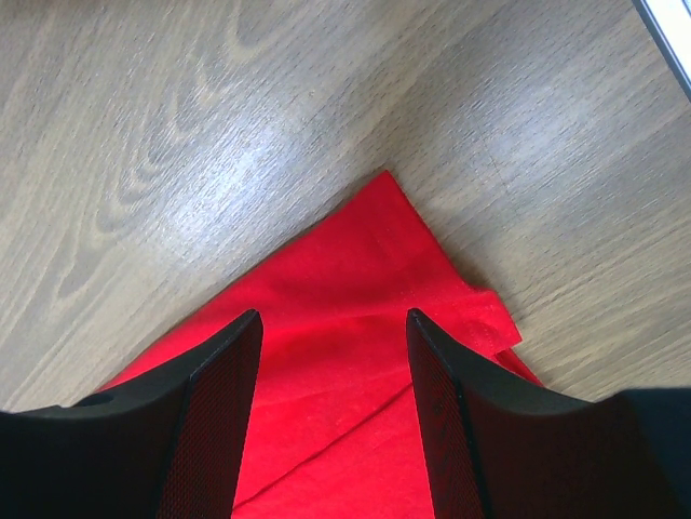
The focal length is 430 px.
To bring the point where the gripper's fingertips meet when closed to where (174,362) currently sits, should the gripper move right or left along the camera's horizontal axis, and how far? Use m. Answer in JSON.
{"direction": "left", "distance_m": 0.035}

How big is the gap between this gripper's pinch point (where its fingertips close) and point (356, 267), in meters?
0.048

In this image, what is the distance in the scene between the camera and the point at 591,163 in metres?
0.164

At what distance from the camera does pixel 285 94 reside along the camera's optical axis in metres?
0.166

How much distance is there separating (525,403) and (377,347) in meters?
0.144

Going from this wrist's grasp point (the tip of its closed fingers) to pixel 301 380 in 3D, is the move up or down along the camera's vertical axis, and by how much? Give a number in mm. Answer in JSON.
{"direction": "down", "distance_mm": 40}

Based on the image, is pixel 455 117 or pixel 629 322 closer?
pixel 455 117

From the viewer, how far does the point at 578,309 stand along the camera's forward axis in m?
0.197

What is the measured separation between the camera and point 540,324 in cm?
20.4

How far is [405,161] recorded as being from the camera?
0.173 metres

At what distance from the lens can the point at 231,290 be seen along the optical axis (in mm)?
209

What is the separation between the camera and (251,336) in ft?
0.437

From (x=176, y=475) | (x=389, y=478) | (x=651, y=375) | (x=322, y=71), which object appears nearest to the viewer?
(x=176, y=475)

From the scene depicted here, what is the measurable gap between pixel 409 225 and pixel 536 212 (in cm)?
5.3

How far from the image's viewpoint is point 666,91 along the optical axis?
5.87 inches

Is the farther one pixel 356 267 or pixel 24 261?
pixel 24 261

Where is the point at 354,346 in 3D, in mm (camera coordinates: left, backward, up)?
(-3, -211, -42)

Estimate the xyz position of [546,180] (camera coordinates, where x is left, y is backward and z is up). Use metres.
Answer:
(-0.080, -0.170, 0.033)

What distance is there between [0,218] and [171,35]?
0.453ft

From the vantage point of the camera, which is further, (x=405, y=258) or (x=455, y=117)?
(x=405, y=258)

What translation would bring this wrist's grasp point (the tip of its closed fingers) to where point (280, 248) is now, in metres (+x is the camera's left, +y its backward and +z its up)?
(0.026, -0.052, 0.026)

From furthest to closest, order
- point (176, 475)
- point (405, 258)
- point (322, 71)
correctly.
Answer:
point (405, 258) > point (322, 71) > point (176, 475)

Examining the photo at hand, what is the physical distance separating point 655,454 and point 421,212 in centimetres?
15.5

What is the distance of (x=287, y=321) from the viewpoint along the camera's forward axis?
213 mm

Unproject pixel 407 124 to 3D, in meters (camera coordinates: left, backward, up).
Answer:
(-0.023, -0.166, 0.054)

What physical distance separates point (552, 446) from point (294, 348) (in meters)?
0.179

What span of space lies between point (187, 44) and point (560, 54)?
13.8 centimetres
